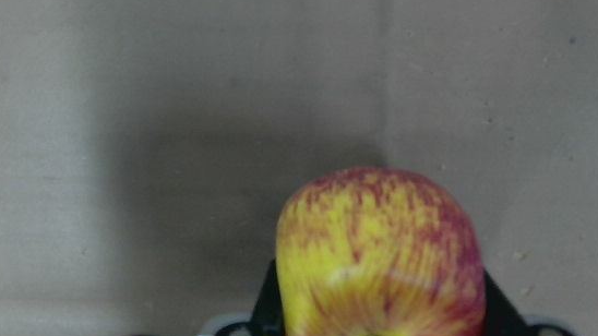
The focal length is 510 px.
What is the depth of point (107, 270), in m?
0.194
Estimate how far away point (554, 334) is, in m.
0.105
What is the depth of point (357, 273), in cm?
11.6
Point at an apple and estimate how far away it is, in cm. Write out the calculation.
Position in the image: (381, 271)
Edges: (278, 276), (482, 276)
Apparent size = 482 − 278 = 204 px
Actual size ≈ 5.0 cm
Depth = focal length × actual size / apparent size = 510 × 5.0 / 204 = 12.5 cm
